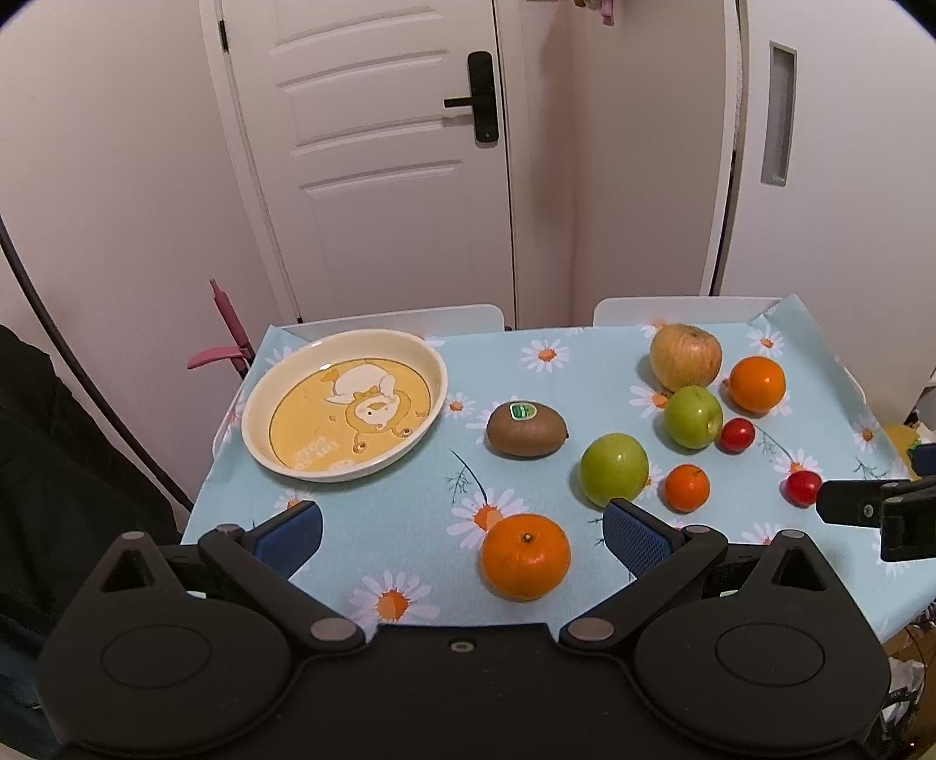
### If the photo were rotated 180 degrees, would the kiwi be to the left or right of the pink handle?
left

### If you cut the photo in half but wanted to keep the pink handle, which half would you keep, right or left?
left

### If the screen darkens row by row starting at the top, which of the kiwi or the pink handle goes dark first?
the pink handle

